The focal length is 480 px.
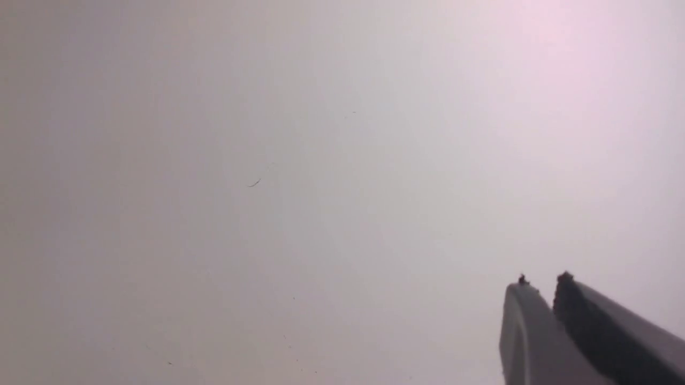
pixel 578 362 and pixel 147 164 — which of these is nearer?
pixel 578 362

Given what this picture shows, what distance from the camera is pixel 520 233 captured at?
608mm

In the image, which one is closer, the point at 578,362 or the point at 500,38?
the point at 578,362

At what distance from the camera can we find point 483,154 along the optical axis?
598mm

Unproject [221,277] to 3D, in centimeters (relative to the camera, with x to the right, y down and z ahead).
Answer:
(-14.9, 9.7, 59.3)

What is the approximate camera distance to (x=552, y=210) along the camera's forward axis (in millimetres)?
608

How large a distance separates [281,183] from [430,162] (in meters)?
0.184

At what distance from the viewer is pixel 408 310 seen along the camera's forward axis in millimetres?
608

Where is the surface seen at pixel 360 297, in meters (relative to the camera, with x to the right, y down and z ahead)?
(0.021, 0.123, 0.603)

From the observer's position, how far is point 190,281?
0.592 m

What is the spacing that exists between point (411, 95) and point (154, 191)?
329 mm

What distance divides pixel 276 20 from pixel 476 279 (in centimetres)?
39.9

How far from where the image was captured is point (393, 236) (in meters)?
0.600

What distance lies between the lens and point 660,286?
24.50 inches

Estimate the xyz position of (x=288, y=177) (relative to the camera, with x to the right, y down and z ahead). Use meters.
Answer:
(-0.066, -0.026, 0.588)

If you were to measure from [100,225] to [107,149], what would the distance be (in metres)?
0.091

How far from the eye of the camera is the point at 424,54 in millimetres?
585

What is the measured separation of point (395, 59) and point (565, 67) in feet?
0.687

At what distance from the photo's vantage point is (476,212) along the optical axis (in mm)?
603

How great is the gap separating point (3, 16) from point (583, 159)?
0.709 metres
